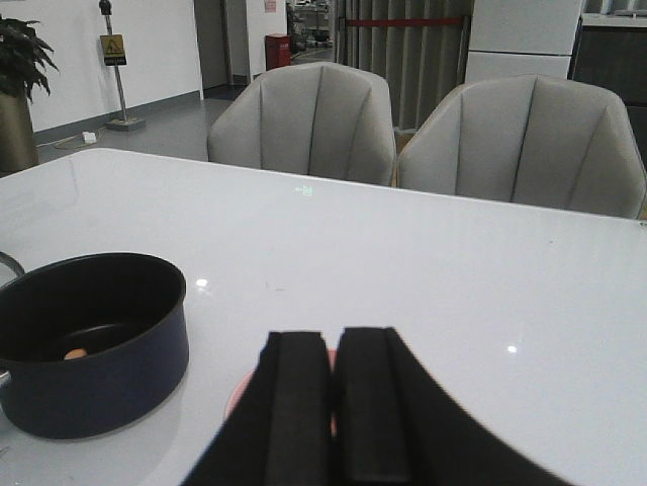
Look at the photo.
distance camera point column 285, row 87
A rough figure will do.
125 centimeters.

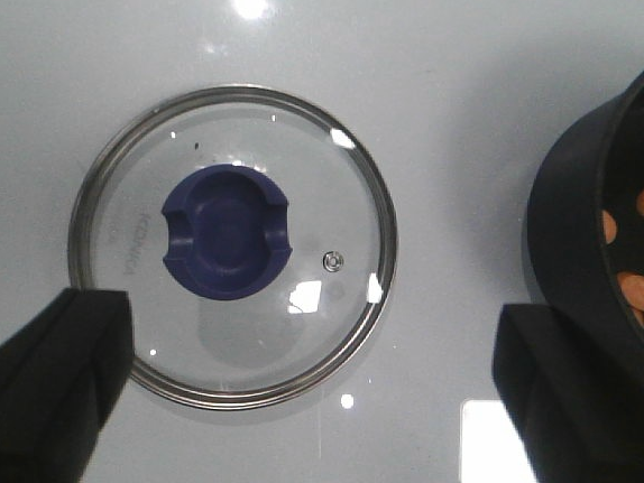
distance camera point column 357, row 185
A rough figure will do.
31 centimeters.

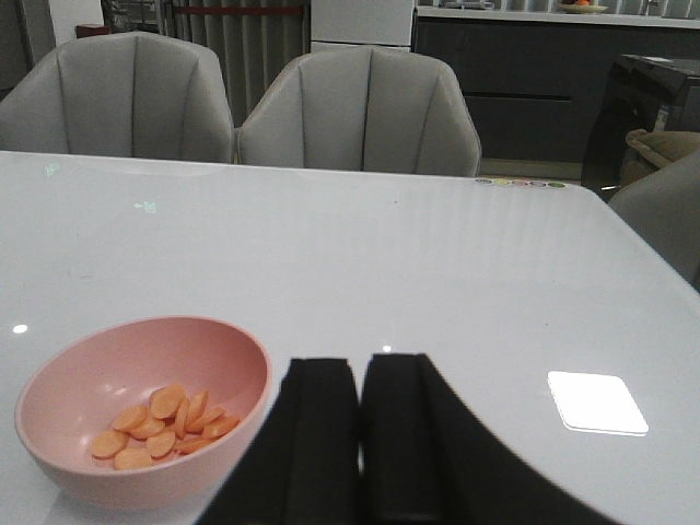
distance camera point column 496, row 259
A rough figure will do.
60 centimeters.

